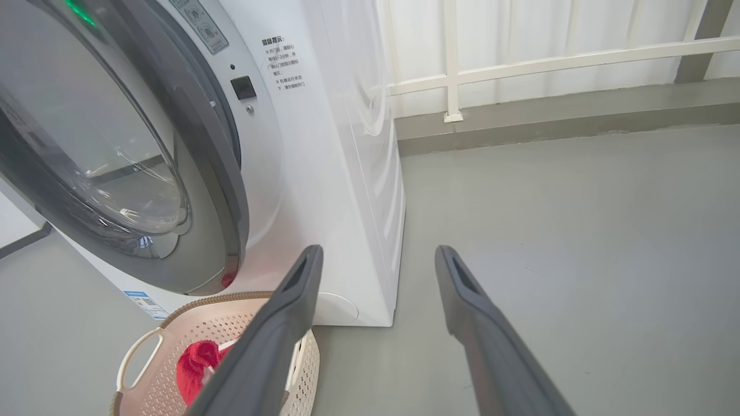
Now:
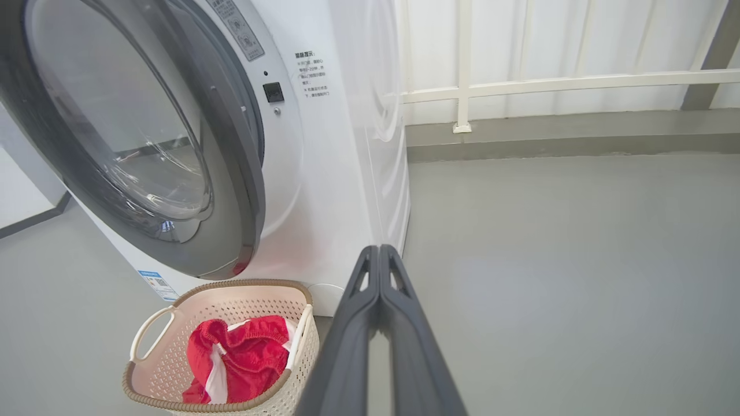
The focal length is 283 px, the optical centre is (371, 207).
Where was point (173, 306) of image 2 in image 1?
[161, 327]
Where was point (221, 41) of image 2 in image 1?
[179, 34]
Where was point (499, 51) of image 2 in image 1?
[486, 34]
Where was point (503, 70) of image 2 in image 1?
[491, 54]
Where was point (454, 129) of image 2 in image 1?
[445, 119]
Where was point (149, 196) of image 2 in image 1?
[122, 211]
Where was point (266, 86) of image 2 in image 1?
[234, 82]
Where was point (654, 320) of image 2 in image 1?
[669, 303]
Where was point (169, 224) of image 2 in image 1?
[146, 239]
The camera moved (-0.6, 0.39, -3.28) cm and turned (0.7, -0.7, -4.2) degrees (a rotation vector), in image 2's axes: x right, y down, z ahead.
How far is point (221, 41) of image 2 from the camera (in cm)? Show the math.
Same point in image 1: (179, 34)
Lens distortion: too large to triangulate
Depth by eye ≈ 30.3 cm
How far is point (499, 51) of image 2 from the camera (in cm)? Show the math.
Same point in image 1: (486, 34)
Lens distortion: small
Corrected for the turn = (486, 34) rotated by (-0.7, 0.7, 4.2) degrees = (501, 47)
Shift in y = 47 − 51 = -4 px, too small to triangulate
Depth by eye ≈ 93.2 cm
